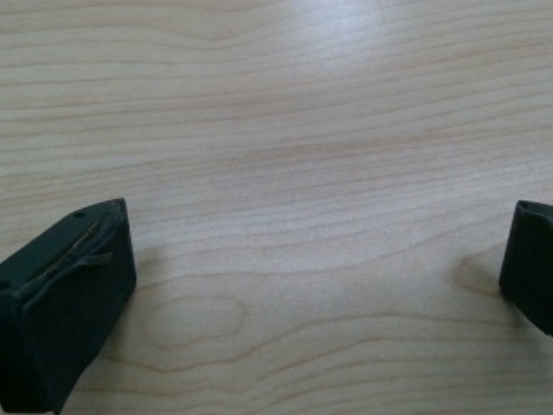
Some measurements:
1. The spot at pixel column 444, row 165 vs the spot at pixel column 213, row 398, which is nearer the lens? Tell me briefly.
The spot at pixel column 213, row 398, it seems.
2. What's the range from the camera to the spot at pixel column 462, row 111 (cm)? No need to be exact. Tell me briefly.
About 12 cm from the camera.
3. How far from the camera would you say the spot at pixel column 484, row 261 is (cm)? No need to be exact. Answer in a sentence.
It's about 10 cm away.
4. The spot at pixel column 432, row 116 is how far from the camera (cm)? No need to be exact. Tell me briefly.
About 12 cm from the camera.
